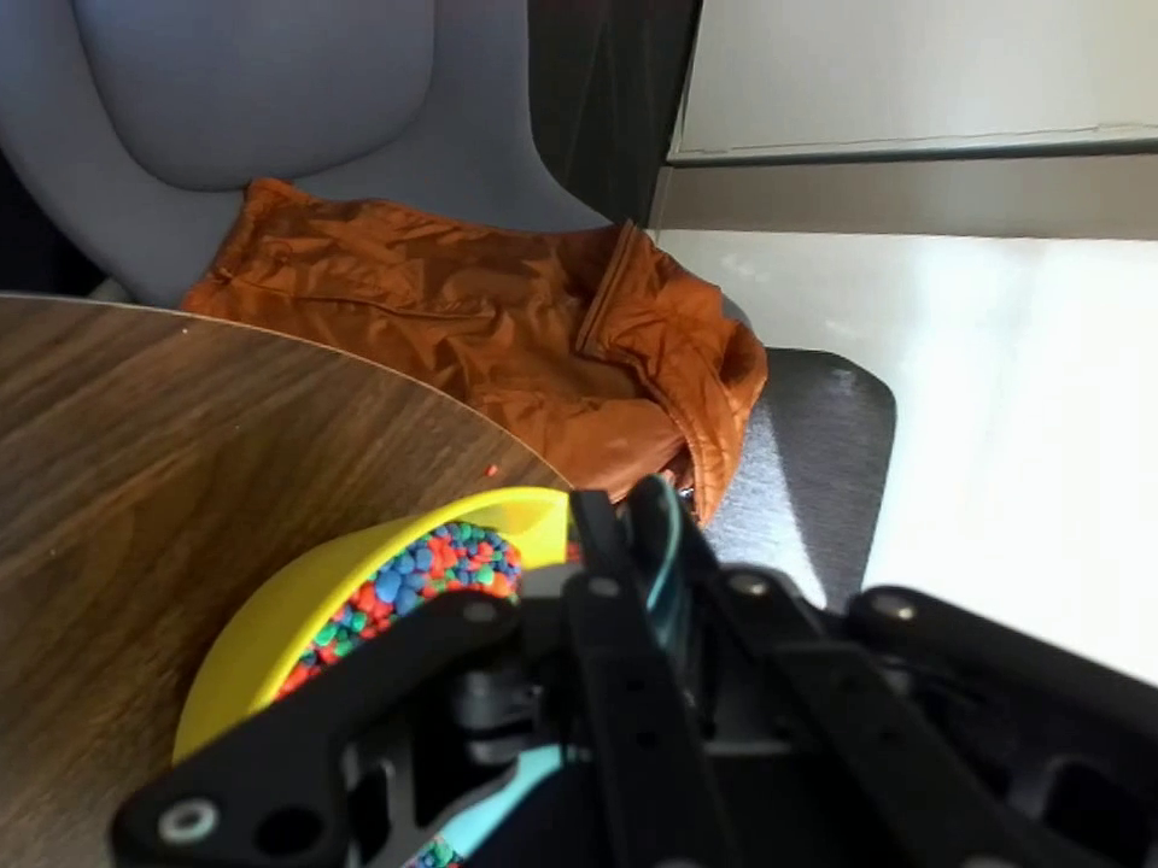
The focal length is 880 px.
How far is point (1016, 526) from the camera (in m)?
1.64
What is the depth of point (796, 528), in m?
1.56
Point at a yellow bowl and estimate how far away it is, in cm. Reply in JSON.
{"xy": [235, 645], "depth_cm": 22.7}
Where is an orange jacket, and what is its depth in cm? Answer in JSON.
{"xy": [475, 312], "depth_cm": 86.4}
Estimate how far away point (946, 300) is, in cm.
170.7
